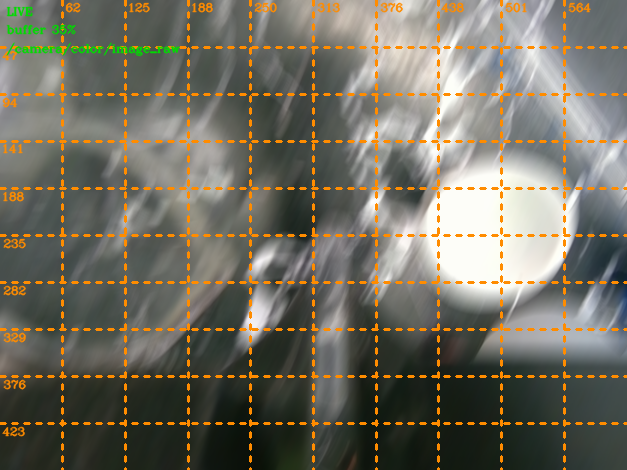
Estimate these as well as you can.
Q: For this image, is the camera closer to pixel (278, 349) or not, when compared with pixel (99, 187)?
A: yes
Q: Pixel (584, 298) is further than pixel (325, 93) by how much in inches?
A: 1.1 in
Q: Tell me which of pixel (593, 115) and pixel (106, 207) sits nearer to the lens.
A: pixel (593, 115)
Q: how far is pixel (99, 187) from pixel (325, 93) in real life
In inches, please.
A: 3.5 in
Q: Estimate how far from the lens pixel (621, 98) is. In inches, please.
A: 5.7 in
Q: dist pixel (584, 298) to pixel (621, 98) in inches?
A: 3.2 in
